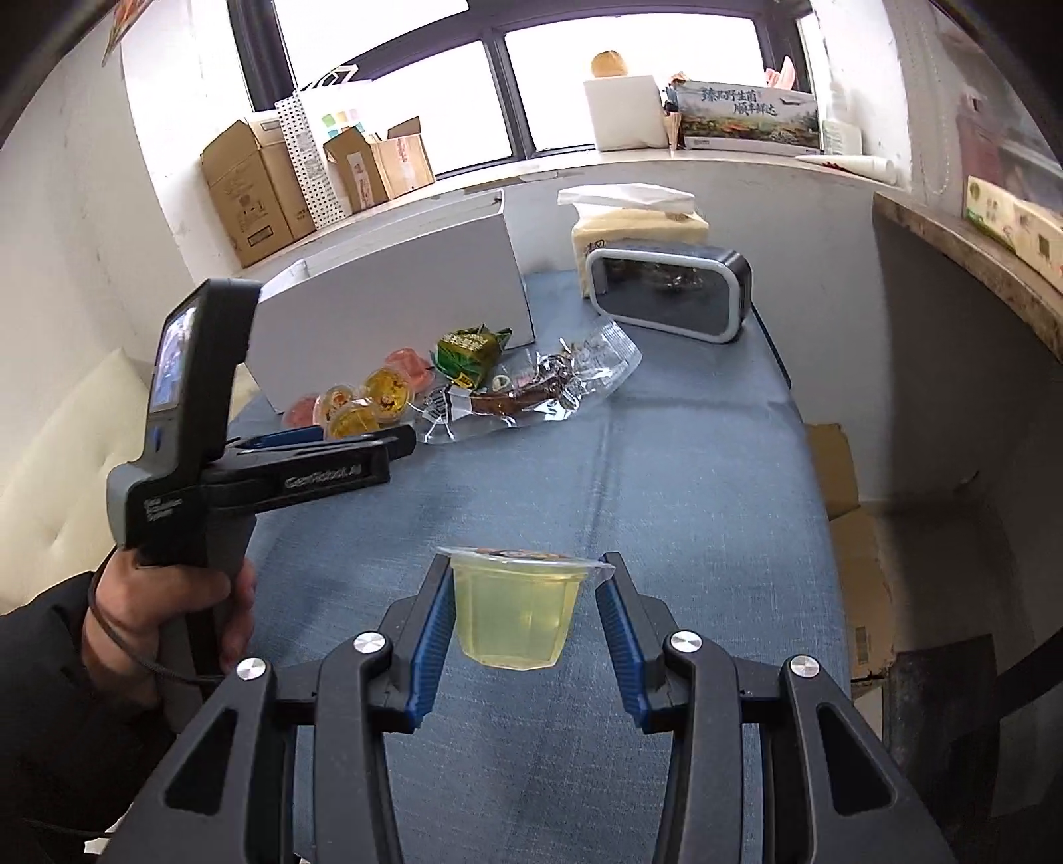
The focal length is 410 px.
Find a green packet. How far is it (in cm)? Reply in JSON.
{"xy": [466, 355], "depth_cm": 30.4}
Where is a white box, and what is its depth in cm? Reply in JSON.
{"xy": [437, 271], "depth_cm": 30.0}
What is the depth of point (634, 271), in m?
0.30
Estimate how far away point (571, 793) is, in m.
0.11
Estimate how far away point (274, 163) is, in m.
0.64
